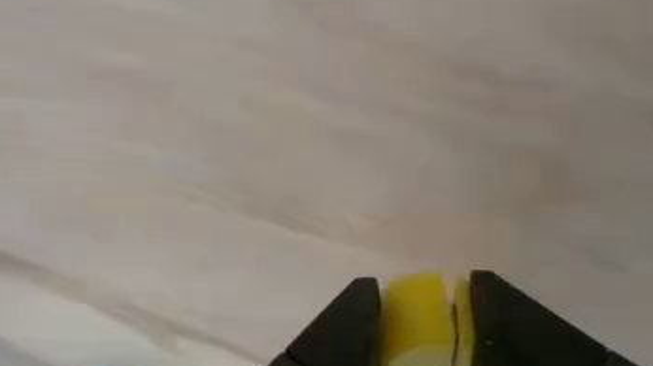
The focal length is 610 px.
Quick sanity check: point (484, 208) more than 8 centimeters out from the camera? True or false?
true
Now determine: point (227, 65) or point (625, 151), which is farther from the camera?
point (227, 65)
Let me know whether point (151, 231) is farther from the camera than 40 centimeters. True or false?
false
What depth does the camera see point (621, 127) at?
approximately 11.4 centimeters
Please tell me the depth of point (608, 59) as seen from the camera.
approximately 11.1 centimeters
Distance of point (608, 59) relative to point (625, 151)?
approximately 1.8 centimeters
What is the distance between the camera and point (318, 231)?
approximately 16.2 centimeters
